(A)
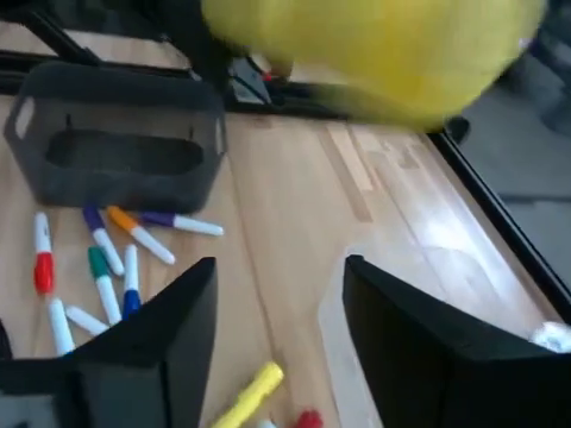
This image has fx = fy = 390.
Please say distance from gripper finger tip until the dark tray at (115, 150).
39.1 centimetres.
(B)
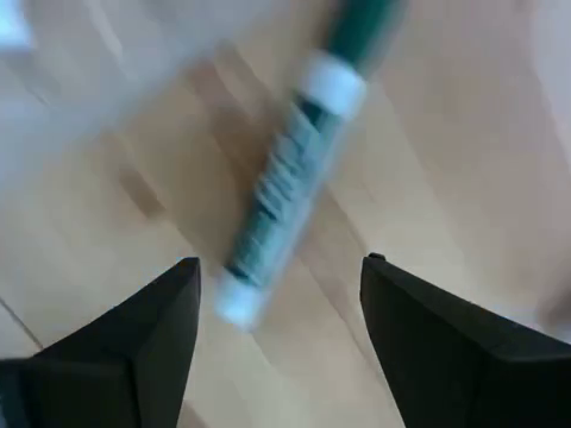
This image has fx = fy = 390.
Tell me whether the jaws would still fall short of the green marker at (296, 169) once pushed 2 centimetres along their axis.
Yep.
